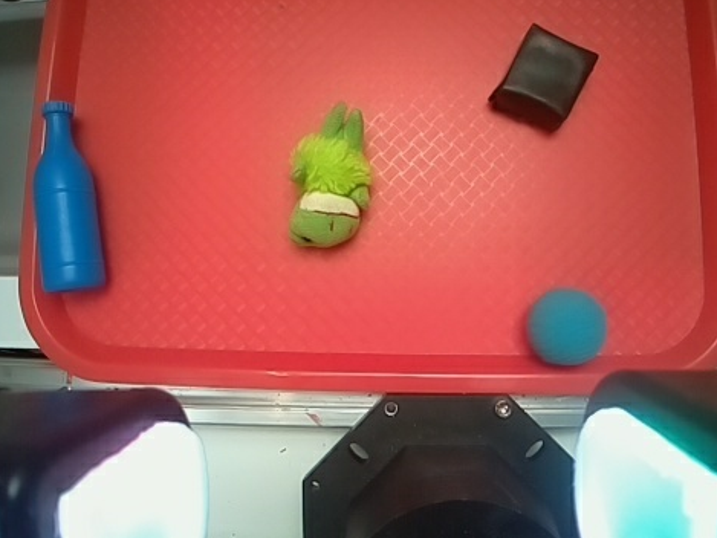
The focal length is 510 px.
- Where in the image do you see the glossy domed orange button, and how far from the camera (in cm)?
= not in this picture
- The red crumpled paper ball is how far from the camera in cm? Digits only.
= not found
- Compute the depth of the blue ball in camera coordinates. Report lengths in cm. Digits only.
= 25.0
